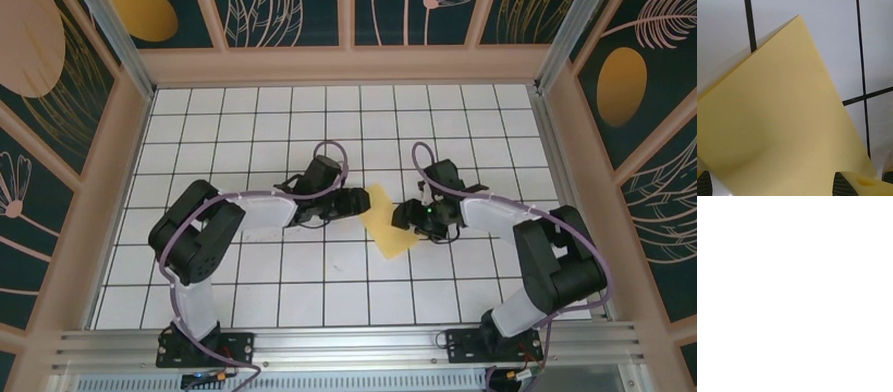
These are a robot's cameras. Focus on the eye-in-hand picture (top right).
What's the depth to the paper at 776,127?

12.2 cm

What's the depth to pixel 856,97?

17.5 cm

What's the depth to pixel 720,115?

9.9 cm

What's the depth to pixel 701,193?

7.9 cm

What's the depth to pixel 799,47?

13.3 cm

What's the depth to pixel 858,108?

17.8 cm

